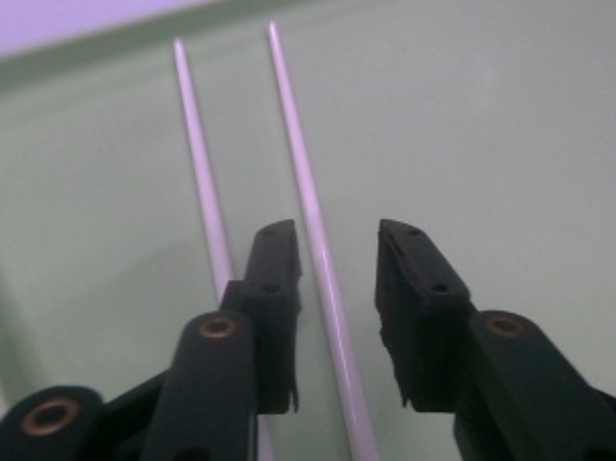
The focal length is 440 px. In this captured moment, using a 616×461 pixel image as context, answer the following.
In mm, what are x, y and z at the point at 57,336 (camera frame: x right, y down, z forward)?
(-66, 28, 114)

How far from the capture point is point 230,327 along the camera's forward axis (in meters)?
0.070

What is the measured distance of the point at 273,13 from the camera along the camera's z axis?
0.183m

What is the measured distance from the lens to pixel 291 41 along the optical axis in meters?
0.180

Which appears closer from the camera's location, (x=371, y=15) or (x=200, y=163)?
(x=200, y=163)

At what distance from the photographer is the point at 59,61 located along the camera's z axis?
0.148 m

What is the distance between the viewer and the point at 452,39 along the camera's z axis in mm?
200

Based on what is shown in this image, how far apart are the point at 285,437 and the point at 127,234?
0.240ft

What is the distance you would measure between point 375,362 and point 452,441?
29 millimetres

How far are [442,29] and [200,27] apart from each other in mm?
109

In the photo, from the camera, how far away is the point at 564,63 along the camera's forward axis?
209 millimetres

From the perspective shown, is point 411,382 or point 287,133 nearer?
point 411,382

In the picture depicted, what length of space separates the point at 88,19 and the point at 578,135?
206 millimetres

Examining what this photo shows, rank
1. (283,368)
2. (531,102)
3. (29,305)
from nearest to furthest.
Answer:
1. (283,368)
2. (29,305)
3. (531,102)

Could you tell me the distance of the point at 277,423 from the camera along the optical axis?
4.54 inches

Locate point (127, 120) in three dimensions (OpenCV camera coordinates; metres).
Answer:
(-0.062, -0.037, 0.148)

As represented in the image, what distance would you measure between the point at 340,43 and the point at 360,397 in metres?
0.139

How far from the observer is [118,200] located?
0.135m

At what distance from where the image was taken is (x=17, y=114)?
14.1 cm

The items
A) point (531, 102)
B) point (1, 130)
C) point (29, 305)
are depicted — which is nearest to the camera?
point (29, 305)

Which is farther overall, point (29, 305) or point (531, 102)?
point (531, 102)

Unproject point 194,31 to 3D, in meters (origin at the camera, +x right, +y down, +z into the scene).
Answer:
(-0.044, -0.077, 0.169)

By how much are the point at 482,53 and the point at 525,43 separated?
2.7 cm
